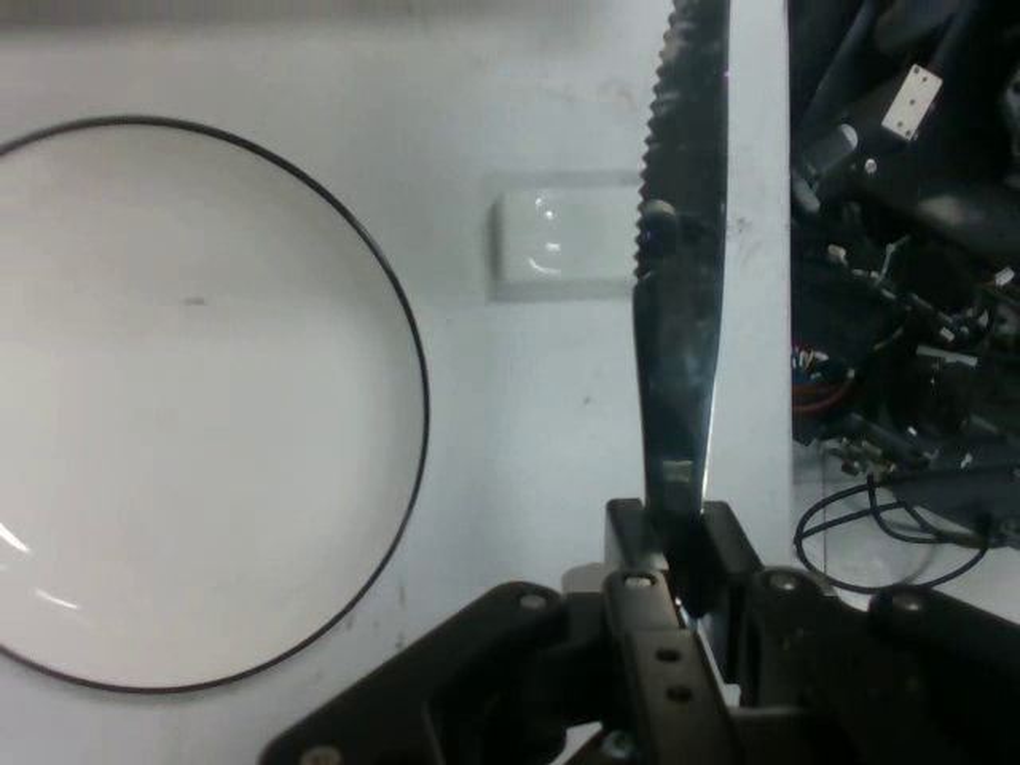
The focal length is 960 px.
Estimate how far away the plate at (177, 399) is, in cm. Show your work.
Actual size ~ 17.7 cm
Edges: (214, 129), (214, 684)
Apparent size = 684 - 129 = 555 px
Depth = focal length * actual size / apparent size = 960 * 17.7 / 555 = 30.6 cm
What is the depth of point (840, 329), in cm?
68.8
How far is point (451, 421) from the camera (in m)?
0.324
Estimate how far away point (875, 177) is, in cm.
63.6
